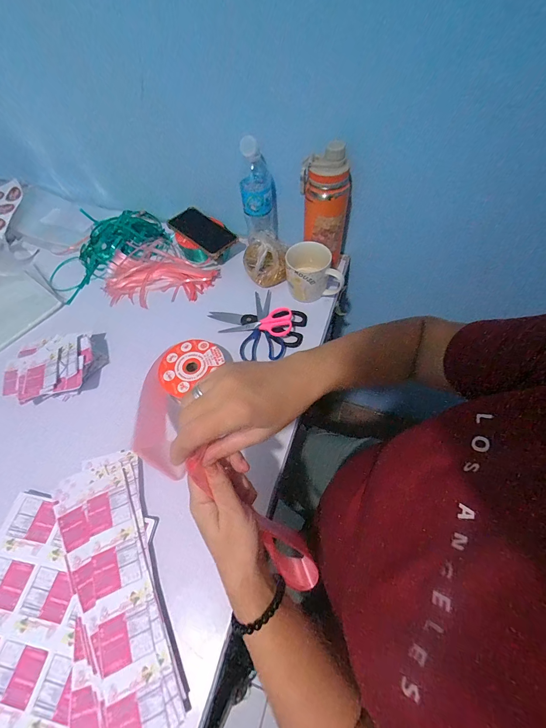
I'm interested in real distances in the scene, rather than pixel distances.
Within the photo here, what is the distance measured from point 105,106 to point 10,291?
1.423 ft

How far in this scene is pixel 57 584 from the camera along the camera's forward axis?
0.40 metres

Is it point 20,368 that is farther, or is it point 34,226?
point 34,226

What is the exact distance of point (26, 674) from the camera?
0.36 m

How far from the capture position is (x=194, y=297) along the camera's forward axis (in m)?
0.66

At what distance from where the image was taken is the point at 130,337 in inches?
24.15

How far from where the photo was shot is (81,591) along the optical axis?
390 mm

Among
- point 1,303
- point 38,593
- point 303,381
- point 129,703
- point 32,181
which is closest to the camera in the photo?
point 303,381

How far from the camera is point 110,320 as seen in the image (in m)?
0.63

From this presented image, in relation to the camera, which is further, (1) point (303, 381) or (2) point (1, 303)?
(2) point (1, 303)

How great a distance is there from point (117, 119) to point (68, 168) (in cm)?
25.7

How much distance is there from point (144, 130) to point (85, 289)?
1.141 feet

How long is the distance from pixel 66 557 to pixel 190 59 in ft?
2.39

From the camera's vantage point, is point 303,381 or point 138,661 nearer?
point 303,381

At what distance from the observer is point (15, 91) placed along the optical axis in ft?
2.16

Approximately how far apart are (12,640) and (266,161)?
79.5cm

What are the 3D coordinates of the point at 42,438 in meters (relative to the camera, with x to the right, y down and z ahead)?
(-0.385, 0.125, 0.511)

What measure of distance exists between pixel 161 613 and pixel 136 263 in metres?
0.65

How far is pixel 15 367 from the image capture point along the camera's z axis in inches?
21.49

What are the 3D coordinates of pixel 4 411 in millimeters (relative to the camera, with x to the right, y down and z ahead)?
(-467, 82, 531)

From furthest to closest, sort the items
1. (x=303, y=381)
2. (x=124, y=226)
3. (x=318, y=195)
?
(x=124, y=226) > (x=318, y=195) > (x=303, y=381)

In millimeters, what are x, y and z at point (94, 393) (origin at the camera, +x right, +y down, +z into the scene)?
(-320, 53, 549)

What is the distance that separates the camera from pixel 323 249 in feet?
1.95
